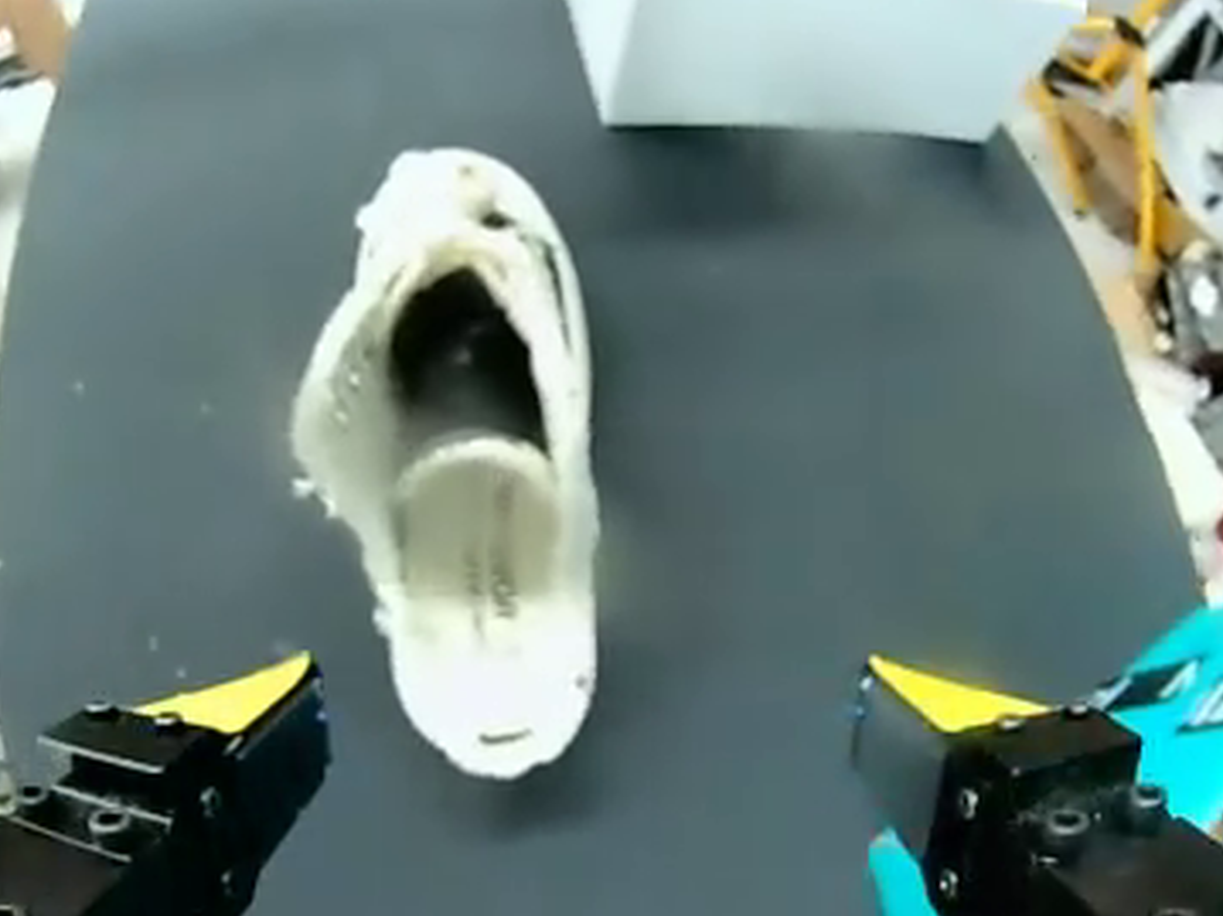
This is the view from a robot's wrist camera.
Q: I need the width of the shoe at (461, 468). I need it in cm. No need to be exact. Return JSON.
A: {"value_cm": 9}
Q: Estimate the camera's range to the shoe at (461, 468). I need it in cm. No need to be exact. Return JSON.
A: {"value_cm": 23}
